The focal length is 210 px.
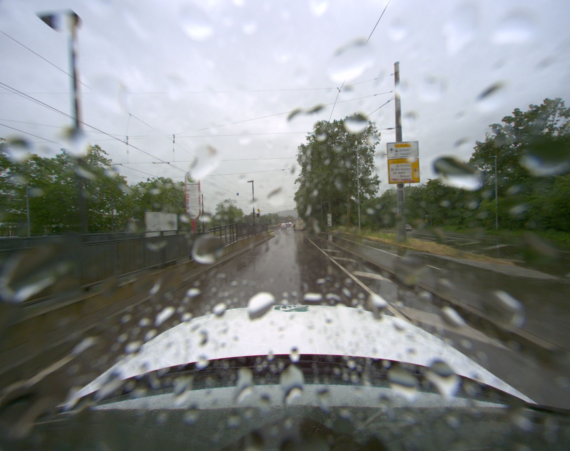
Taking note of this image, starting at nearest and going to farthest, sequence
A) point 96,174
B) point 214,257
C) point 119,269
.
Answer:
point 119,269 < point 214,257 < point 96,174

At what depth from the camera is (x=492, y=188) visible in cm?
3115

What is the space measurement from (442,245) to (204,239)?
13232 millimetres

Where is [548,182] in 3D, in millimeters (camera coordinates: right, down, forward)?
(29531, -4720, 24239)

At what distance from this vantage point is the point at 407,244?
1318 centimetres

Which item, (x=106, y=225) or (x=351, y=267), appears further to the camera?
(x=106, y=225)

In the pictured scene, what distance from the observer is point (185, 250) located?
6.63 meters

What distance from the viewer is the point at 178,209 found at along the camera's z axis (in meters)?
49.6

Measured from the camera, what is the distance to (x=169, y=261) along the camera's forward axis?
19.0ft

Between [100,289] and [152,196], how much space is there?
4341cm

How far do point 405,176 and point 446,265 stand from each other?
19.2 feet

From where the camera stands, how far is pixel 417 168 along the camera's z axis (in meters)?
13.6

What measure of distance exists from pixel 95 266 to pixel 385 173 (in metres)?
14.6

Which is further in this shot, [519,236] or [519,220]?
[519,220]

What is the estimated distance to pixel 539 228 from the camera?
19264mm

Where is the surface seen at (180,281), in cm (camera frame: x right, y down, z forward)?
(-265, 139, 523)

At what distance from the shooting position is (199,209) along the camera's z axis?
8.01 metres

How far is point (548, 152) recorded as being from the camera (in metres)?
24.0

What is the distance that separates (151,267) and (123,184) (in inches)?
1461

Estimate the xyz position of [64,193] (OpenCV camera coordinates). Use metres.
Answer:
(-27.39, -3.73, 26.08)

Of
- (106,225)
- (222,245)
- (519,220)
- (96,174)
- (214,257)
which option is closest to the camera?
(214,257)

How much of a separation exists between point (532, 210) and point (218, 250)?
27.3 meters

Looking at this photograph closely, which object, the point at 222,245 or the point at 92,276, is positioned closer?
the point at 92,276
